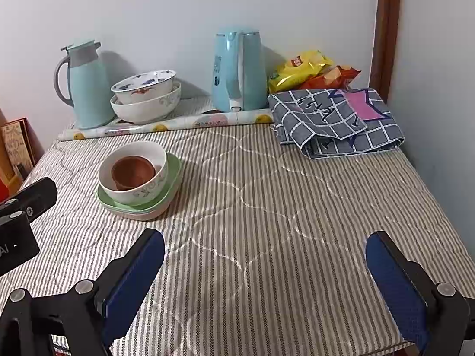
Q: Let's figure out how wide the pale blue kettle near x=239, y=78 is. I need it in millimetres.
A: 127 mm
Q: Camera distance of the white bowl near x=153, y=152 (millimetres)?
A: 424 mm
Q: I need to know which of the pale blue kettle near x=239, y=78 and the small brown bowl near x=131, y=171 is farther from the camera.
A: the pale blue kettle
